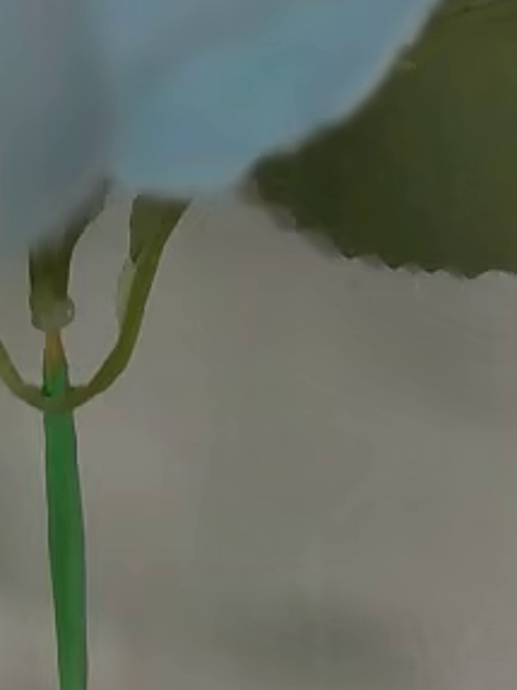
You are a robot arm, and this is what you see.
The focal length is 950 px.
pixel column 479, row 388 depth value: 14.0 cm
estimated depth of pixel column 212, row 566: 14.8 cm
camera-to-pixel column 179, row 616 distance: 15.1 cm
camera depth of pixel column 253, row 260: 13.8 cm
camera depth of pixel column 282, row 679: 15.2 cm
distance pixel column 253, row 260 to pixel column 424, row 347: 2.8 cm
